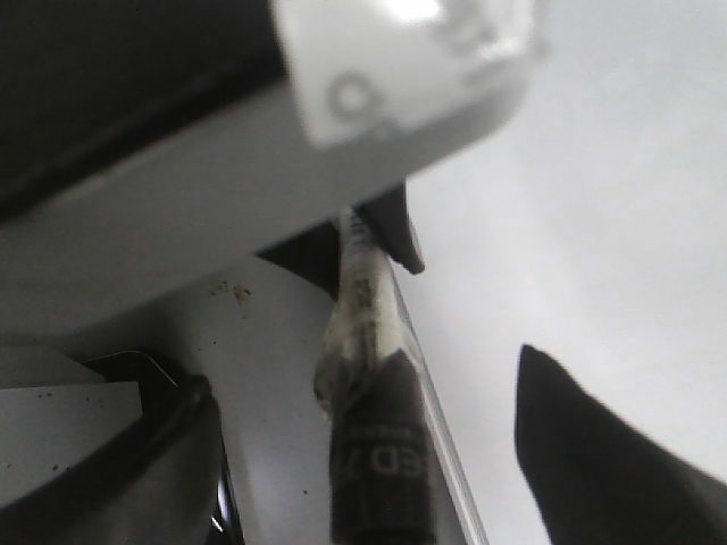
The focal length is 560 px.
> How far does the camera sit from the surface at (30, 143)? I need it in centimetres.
Approximately 5.8 centimetres
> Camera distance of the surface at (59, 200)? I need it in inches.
Approximately 2.4 inches
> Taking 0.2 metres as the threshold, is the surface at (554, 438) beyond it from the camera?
No
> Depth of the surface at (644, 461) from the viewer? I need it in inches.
Approximately 3.0 inches
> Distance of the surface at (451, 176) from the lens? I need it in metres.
Approximately 0.395 metres
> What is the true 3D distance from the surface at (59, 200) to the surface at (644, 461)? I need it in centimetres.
Approximately 8.1 centimetres
